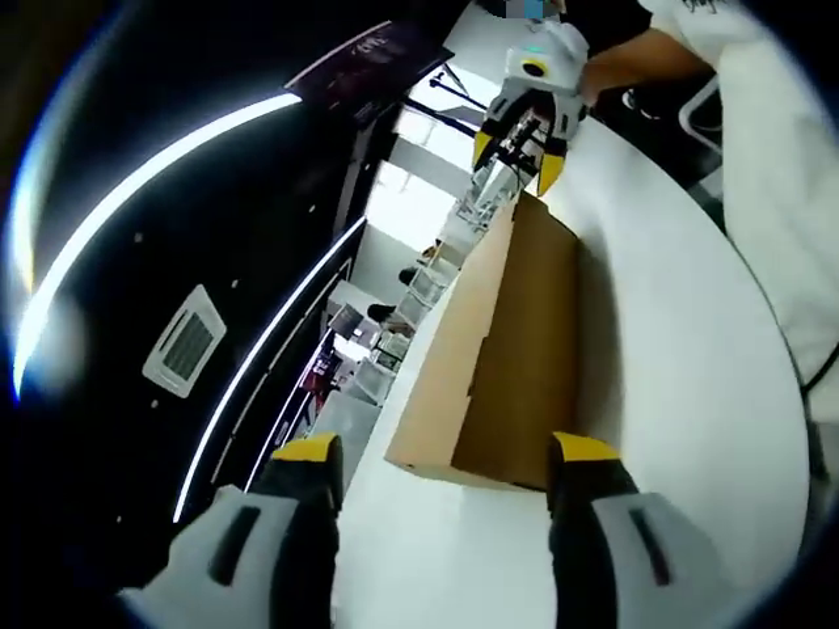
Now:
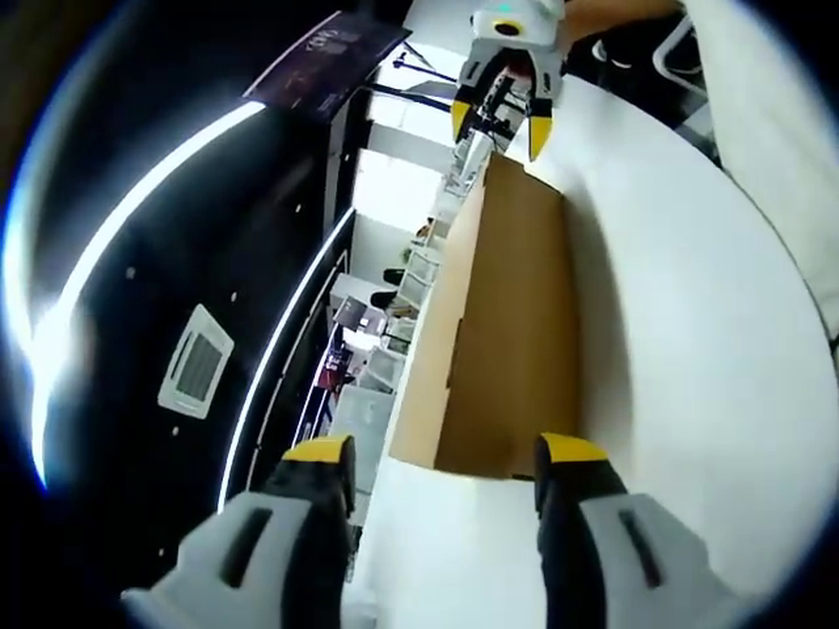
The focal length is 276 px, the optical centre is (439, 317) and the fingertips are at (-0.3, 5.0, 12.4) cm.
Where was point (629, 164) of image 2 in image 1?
[643, 216]
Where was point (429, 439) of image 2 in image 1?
[444, 441]
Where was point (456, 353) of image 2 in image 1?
[479, 366]
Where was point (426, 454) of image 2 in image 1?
[440, 455]
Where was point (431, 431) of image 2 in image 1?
[447, 434]
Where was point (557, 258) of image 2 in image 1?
[567, 295]
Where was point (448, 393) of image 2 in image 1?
[469, 401]
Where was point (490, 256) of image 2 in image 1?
[508, 285]
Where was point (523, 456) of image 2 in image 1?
[523, 463]
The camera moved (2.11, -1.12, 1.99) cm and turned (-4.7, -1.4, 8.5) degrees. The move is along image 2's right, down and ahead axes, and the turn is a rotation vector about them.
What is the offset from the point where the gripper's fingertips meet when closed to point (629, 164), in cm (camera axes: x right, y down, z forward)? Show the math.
Match in image 1: (643, 216)
Lens distortion: too large to triangulate
Depth ~ 16.7 cm
Right of the camera ~ 16.3 cm
Down from the camera ~ -13.2 cm
From the fingertips = (right, down, depth) - fingertips = (16.3, -13.2, 16.7) - (-0.3, 5.0, 12.4) = (16.6, -18.2, 4.3) cm
Between the fingers? no
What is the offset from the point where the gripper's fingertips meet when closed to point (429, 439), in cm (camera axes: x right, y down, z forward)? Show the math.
Match in image 1: (444, 441)
Lens distortion: too large to triangulate
Depth ~ 13.9 cm
Right of the camera ~ -0.6 cm
Down from the camera ~ 6.6 cm
From the fingertips = (right, down, depth) - fingertips = (-0.6, 6.6, 13.9) - (-0.3, 5.0, 12.4) = (-0.3, 1.6, 1.5) cm
Between the fingers? maybe
